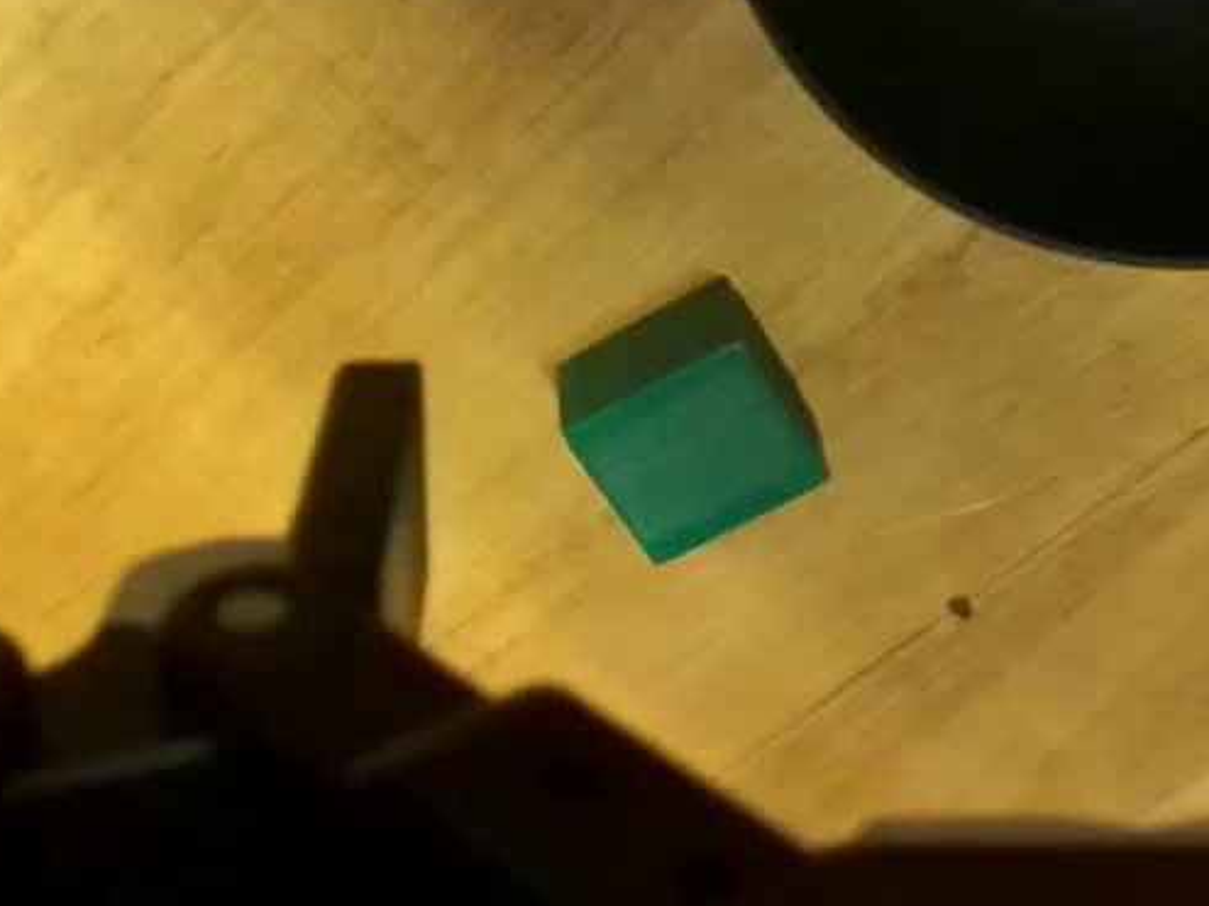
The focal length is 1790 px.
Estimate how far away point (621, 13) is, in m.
0.349
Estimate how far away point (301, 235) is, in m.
0.369
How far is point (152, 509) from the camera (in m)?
0.397
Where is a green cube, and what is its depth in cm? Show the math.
Location: (680, 409)
Endpoints: (634, 322), (739, 523)
Size in the image = √((739 - 634)² + (523 - 322)²) = 227 px
Physical size ≈ 4.7 cm
Distance = focal length · physical size / size in the image = 1790 · 4.7 / 227 = 37.1 cm
